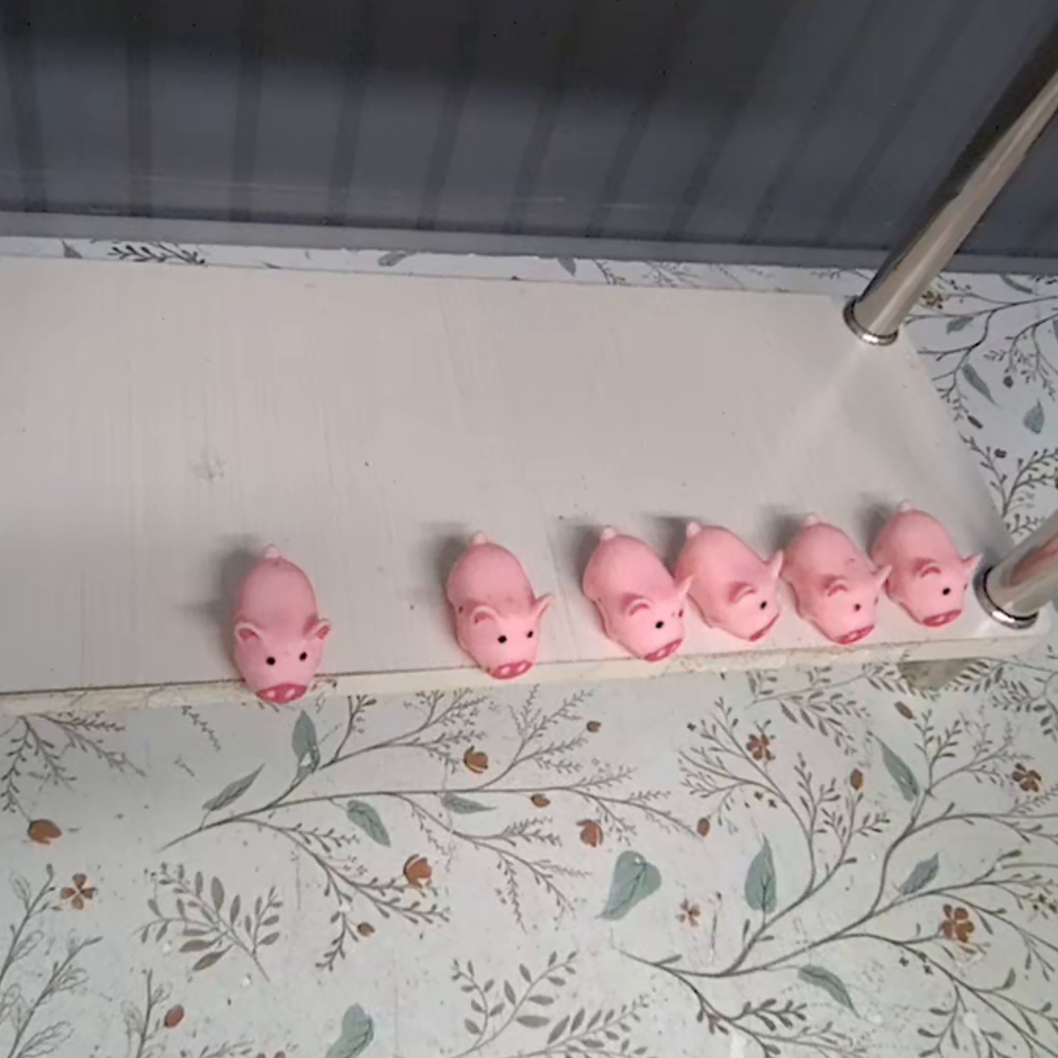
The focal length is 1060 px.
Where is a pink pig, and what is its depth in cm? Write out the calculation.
Pixel: (276, 645)
Opposite edges: (273, 703), (289, 560)
Apparent span = sqrt((289 - 273)**2 + (703 - 560)**2) = 144 px
Real span ~ 4.7 cm
Distance = focal length * real span / apparent span = 1060 * 4.7 / 144 = 34.6 cm
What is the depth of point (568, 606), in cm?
42.3
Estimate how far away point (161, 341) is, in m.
0.449
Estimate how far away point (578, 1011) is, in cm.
40.6
